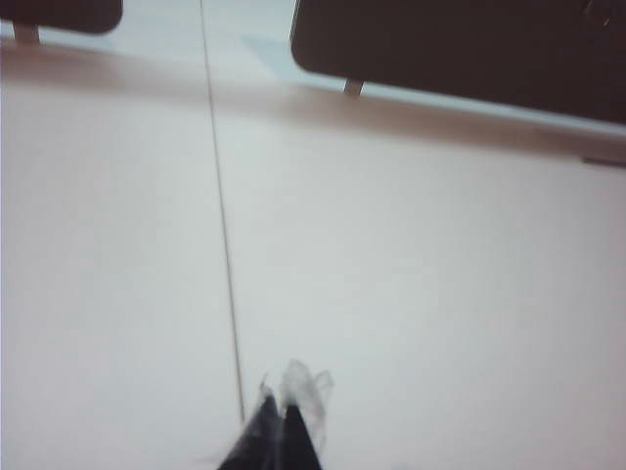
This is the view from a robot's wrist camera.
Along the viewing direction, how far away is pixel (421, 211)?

Around 42.1 centimetres.

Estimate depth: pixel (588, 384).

29.4 centimetres or so.

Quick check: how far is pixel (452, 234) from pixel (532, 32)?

The distance is about 39.5 centimetres.

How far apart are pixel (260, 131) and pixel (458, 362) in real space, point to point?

Somewhere around 30.8 centimetres.

